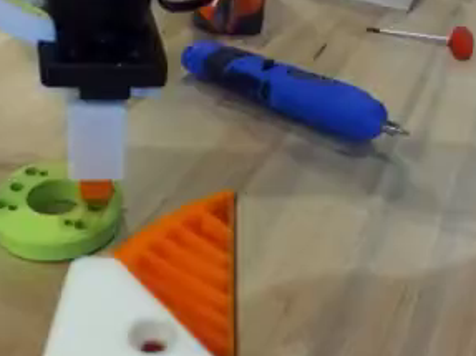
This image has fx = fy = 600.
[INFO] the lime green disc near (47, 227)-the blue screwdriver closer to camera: The lime green disc.
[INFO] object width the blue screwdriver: 4 centimetres.
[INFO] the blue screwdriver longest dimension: 22 centimetres.
